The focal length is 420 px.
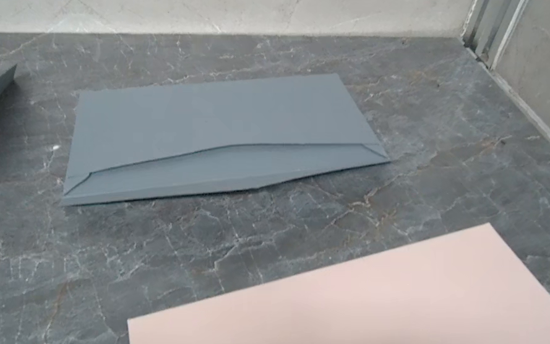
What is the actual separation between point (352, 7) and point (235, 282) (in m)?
0.34

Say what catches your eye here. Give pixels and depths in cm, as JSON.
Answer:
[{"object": "pink envelope", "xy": [372, 341], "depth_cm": 20.3}]

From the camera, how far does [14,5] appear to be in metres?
0.40

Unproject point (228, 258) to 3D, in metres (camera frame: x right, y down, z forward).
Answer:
(-0.026, 0.045, 0.231)

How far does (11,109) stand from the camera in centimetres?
30.5

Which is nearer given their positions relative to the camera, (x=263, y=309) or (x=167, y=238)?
(x=263, y=309)

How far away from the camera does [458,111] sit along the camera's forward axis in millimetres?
348

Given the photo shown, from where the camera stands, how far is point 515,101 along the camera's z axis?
1.209 ft

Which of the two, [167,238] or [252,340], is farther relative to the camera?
[167,238]

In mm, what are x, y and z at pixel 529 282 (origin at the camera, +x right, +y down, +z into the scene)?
(142, 58, 235)

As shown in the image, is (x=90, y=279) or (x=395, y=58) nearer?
(x=90, y=279)

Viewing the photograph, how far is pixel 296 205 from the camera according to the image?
10.29 inches

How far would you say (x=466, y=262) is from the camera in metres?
0.24

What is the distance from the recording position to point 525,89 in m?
0.46

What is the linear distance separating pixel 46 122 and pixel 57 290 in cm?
13.5

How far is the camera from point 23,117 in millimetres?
298

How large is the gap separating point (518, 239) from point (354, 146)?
117 mm

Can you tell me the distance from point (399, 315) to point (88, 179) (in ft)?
0.65
